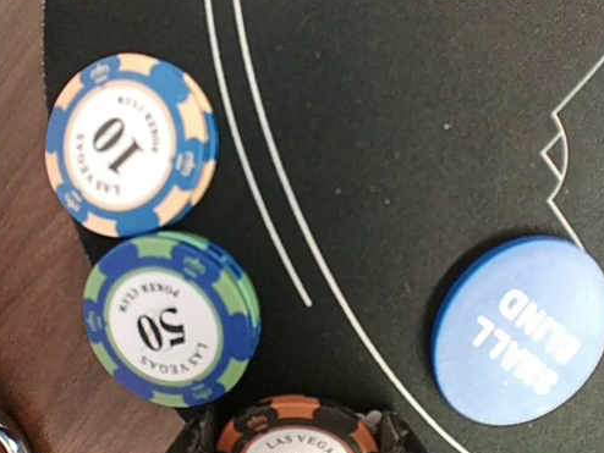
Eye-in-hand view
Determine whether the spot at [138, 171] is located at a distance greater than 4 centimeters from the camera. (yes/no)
Yes
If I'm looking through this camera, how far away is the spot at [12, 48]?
Roughly 8.8 centimeters
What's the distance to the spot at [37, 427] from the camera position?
Roughly 10.7 centimeters
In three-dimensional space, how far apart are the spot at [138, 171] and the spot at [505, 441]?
Roughly 11.5 centimeters
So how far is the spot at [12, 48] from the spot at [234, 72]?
Roughly 6.8 centimeters
